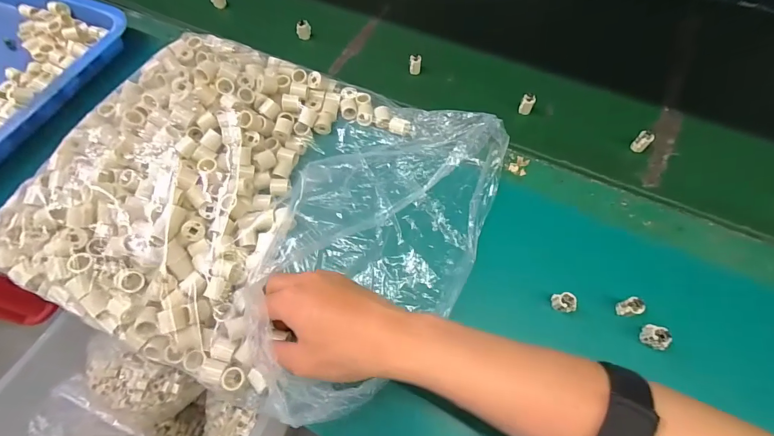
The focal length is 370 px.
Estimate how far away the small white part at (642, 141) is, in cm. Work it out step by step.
Opposite edges: (650, 131), (633, 152)
Physical span ~ 3.0 cm
Span in the image = sqrt((650 - 633)**2 + (152 - 131)**2) = 27 px
Distance from the camera = focal length * physical span / span in the image = 370 * 3.0 / 27 = 41.1 cm
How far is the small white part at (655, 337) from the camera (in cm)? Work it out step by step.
Opposite edges: (638, 337), (672, 337)
Physical span ~ 2.9 cm
Span in the image = 672 - 638 = 34 px
Distance from the camera = focal length * physical span / span in the image = 370 * 2.9 / 34 = 31.6 cm
